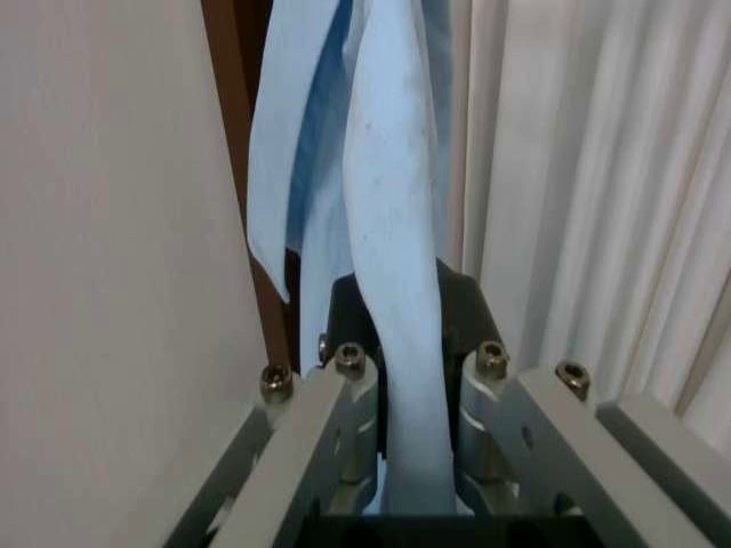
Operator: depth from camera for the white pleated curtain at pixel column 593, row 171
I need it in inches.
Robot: Roughly 18.1 in from the viewpoint.
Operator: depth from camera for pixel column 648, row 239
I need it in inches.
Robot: Roughly 17.3 in from the viewpoint.
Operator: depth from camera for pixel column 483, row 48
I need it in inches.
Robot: Roughly 20.8 in from the viewpoint.
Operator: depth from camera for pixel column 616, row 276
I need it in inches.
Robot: Roughly 18.7 in from the viewpoint.
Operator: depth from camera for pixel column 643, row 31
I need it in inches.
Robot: Roughly 15.2 in from the viewpoint.
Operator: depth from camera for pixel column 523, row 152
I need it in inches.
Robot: Roughly 20.6 in from the viewpoint.
